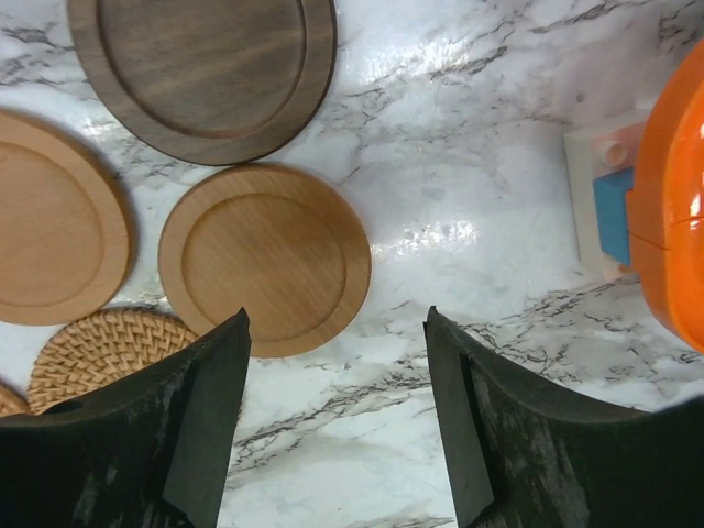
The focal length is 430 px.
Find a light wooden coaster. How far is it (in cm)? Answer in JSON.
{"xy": [262, 239], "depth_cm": 18.0}
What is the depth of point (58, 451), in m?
0.05
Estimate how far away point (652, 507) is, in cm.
4.2
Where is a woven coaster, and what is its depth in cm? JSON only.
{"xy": [108, 345], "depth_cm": 19.6}
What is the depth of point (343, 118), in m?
0.17
